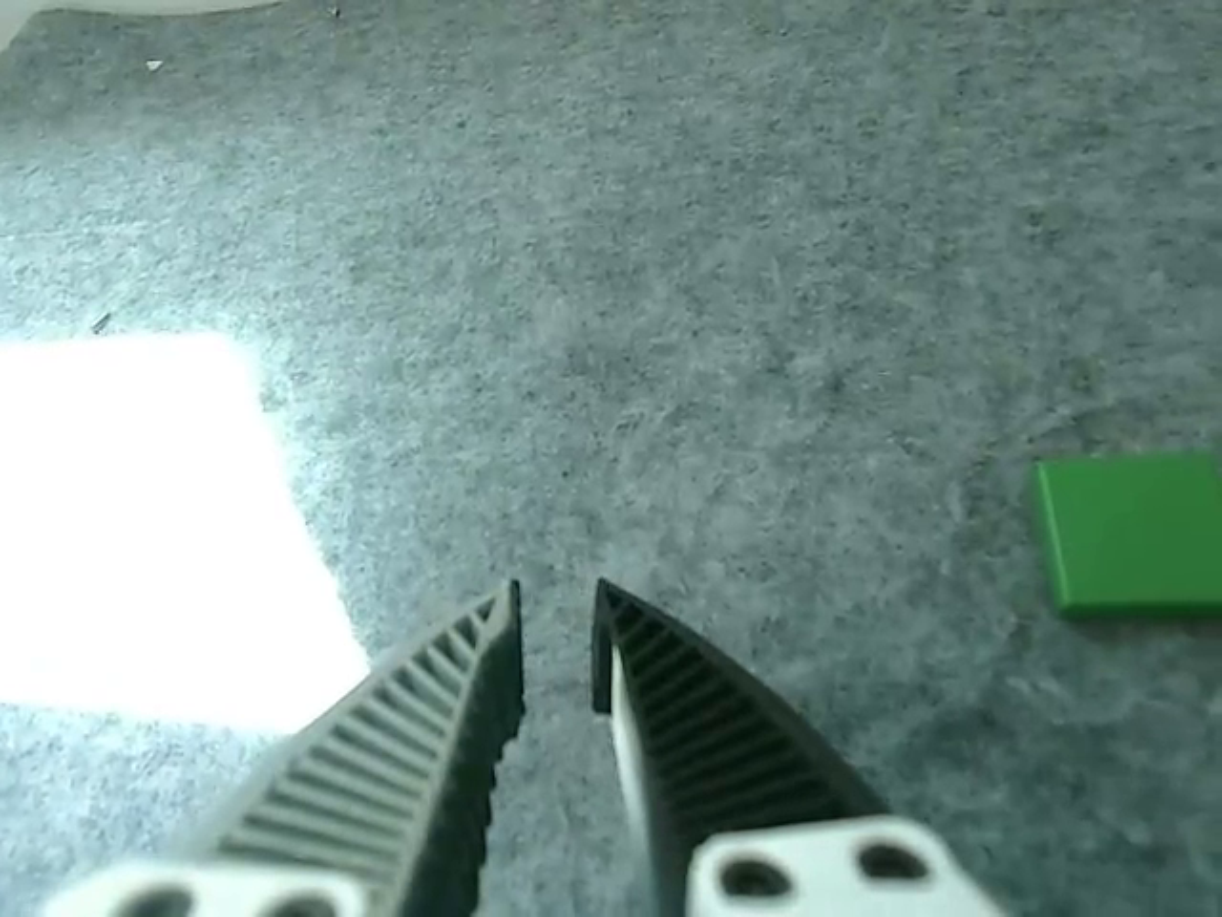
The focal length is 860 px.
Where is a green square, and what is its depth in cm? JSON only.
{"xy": [1131, 533], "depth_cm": 17.1}
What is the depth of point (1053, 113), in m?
0.240
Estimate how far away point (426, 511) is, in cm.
22.1
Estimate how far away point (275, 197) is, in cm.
29.8
